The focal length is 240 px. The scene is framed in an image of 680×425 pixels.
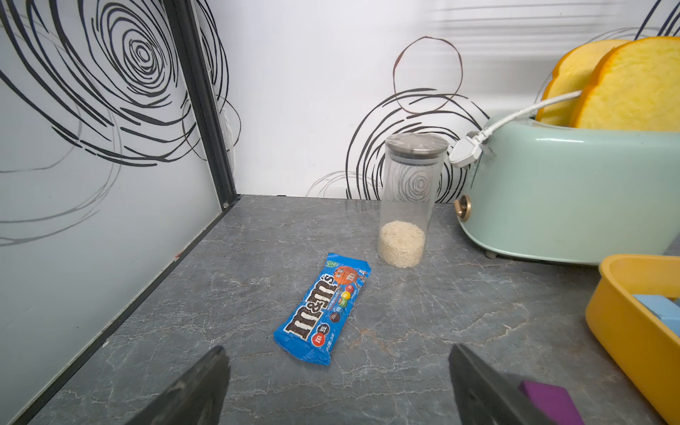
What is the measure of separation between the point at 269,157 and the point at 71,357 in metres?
0.404

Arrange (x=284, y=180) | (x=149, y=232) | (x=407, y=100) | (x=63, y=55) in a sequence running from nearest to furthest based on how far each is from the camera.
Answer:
(x=63, y=55) → (x=149, y=232) → (x=407, y=100) → (x=284, y=180)

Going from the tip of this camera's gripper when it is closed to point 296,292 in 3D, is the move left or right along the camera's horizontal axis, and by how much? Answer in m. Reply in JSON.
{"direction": "left", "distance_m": 0.051}

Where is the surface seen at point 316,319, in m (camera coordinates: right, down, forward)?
(-0.022, 0.101, 0.243)

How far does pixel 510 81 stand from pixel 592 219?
26.9cm

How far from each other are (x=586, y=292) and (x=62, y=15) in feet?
2.177

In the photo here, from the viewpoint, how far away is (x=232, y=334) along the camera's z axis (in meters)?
0.244

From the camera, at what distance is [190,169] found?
1.459ft

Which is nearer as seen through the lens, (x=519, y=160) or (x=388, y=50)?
(x=519, y=160)

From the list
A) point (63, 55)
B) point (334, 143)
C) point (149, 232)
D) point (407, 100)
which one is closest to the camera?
point (63, 55)

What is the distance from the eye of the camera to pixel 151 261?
35.6 centimetres

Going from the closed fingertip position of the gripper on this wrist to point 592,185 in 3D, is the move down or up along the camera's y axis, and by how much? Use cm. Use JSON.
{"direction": "up", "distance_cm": 8.0}

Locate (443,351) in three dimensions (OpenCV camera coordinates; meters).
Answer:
(0.101, 0.124, 0.228)

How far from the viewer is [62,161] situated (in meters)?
0.257

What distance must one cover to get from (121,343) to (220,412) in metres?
0.235

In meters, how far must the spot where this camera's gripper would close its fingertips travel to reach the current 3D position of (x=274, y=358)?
0.161

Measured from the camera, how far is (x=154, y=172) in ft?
1.215

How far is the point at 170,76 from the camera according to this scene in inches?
15.66

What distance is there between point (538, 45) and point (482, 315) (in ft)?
1.394

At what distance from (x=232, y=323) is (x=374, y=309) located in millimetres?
155

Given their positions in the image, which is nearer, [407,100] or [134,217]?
[134,217]

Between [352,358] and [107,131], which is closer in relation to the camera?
[352,358]

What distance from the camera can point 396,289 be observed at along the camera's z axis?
292 millimetres

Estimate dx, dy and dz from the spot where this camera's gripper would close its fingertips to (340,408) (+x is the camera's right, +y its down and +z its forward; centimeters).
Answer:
(0.2, 9.6, 9.5)

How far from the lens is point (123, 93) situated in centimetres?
32.1

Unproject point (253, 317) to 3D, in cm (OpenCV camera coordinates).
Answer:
(-9.3, 10.6, 26.0)

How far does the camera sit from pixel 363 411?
189 mm
